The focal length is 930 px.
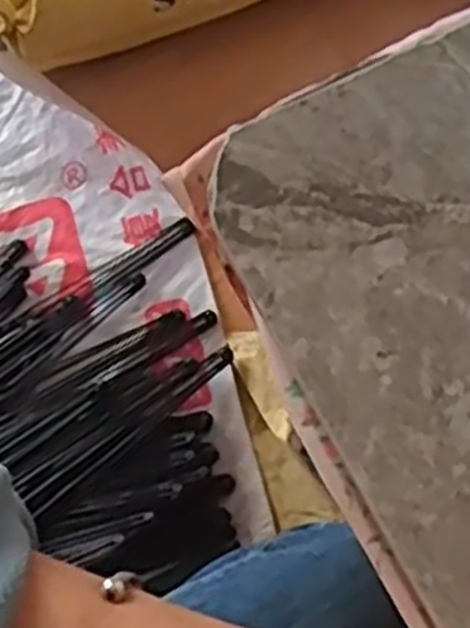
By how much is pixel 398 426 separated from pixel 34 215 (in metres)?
0.948

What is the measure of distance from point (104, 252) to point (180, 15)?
0.314 m

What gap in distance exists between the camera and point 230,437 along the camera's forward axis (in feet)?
3.488

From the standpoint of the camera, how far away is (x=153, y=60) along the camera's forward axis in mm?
1218

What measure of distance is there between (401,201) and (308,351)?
6.1 cm

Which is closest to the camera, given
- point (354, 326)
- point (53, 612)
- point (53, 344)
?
point (53, 612)

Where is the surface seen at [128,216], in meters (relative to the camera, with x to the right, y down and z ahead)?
(-0.132, -0.122, 1.164)

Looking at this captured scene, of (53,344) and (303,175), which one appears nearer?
(303,175)

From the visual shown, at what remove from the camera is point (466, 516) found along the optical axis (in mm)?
280

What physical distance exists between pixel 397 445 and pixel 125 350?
2.708 feet

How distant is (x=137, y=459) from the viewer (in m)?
1.022

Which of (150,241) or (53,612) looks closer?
(53,612)

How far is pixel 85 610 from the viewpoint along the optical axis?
257 millimetres

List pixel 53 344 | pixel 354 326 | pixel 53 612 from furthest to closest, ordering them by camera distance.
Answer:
pixel 53 344 → pixel 354 326 → pixel 53 612

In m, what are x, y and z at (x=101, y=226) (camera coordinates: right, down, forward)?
(-0.165, -0.109, 1.162)

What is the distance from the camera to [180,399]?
3.457 ft

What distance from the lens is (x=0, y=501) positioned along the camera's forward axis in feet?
0.901

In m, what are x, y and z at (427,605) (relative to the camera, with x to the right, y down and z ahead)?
(0.057, 0.086, 0.276)

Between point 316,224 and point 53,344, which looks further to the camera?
point 53,344

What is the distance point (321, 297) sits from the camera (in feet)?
0.987

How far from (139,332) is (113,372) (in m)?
0.059

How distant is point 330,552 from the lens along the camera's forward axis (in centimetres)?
50.8

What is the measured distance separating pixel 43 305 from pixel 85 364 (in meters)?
0.096
